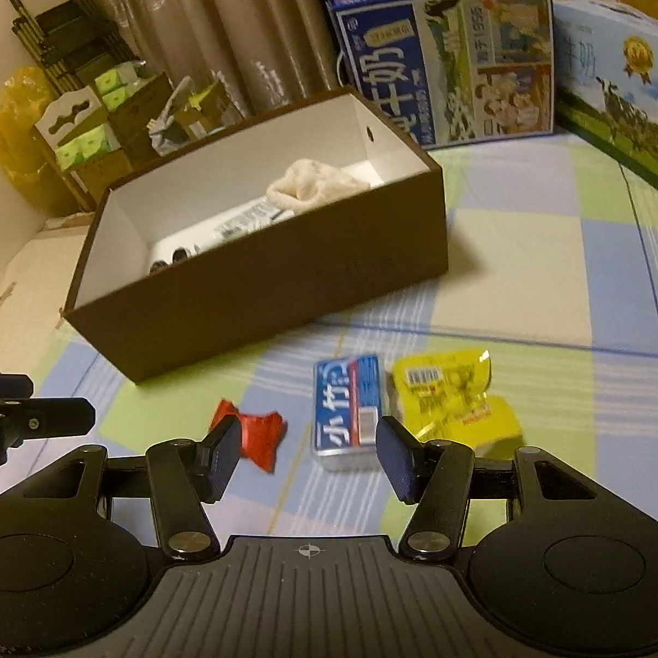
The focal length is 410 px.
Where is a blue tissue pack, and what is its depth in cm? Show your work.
Pixel: (349, 413)
Edges: (314, 411), (382, 411)
Apparent span = 382 - 314 = 68 px
Real span ~ 4.9 cm
Distance from the camera = focal length * real span / apparent span = 410 * 4.9 / 68 = 29.5 cm
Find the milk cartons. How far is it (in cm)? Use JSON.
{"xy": [446, 60], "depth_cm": 39.9}
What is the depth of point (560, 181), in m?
0.41
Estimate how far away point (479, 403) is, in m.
0.26
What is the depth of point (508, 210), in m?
0.40
